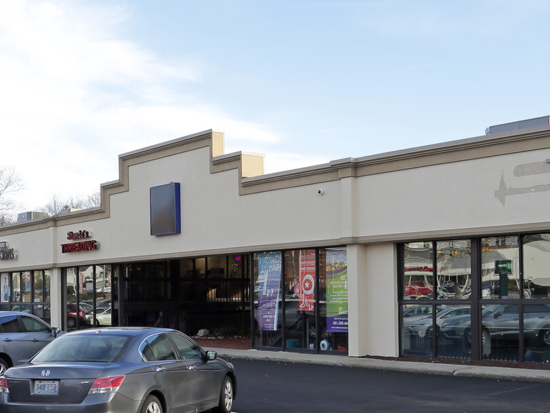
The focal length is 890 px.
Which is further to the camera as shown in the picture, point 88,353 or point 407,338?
point 407,338

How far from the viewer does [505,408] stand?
14118mm

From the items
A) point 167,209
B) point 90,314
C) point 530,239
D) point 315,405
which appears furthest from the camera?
point 90,314

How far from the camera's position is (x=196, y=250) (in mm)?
30262

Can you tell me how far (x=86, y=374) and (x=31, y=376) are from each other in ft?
2.33

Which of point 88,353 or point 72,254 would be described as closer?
point 88,353

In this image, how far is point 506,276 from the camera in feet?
66.7

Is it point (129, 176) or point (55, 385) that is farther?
point (129, 176)

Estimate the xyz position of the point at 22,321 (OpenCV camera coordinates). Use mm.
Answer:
(-5785, 2655, 22071)

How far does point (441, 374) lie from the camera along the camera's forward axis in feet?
64.9

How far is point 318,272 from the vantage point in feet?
83.7

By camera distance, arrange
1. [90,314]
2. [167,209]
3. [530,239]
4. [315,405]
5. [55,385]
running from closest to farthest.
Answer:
[55,385] → [315,405] → [530,239] → [167,209] → [90,314]

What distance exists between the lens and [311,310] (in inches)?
1014

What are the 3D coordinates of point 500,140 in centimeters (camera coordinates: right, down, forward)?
(518, -152, 2002)

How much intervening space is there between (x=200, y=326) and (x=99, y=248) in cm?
493

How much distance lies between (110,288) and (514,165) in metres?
20.2

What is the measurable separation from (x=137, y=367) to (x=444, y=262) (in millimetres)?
11855

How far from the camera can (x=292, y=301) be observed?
26.5m

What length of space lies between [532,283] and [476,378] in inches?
103

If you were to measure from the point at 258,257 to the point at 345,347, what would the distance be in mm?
4844

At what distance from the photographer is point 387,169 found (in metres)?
23.2

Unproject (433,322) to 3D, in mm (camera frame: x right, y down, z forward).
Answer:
(3970, 2905, 22111)

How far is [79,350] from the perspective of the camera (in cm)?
1202
